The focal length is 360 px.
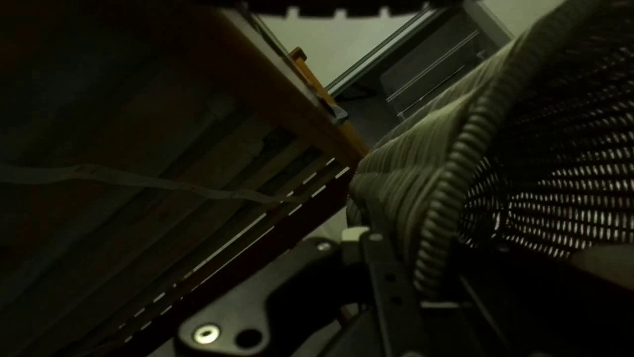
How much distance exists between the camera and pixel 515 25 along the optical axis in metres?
1.79

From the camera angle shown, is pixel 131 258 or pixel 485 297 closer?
pixel 485 297

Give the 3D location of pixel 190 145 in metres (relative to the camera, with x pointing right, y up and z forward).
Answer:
(-0.152, 0.041, 0.428)

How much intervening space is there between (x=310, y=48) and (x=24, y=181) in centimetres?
193.9

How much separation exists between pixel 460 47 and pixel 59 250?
2270mm

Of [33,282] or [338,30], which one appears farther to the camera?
[338,30]

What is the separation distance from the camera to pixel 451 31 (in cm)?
216.1

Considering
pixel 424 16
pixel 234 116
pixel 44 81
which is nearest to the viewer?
pixel 44 81

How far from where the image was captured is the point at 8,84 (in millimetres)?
234

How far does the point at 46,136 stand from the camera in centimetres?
28.5

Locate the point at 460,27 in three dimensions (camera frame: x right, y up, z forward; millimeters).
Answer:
(833, 904, 2148)

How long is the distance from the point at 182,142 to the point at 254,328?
363 mm

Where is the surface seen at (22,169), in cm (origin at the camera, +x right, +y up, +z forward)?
(-23.5, 0.8, 28.7)

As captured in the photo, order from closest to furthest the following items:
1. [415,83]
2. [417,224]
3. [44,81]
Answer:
[417,224] → [44,81] → [415,83]

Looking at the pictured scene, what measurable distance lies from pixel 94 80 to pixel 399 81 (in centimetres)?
216.8

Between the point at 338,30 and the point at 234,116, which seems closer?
the point at 234,116

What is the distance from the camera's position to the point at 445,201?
0.10 m

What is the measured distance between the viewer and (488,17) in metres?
1.86

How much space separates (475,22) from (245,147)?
78.71 inches

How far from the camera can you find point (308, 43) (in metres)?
2.08

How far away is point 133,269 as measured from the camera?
0.67m

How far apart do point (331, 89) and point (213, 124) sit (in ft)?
5.66

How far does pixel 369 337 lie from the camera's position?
0.08 metres
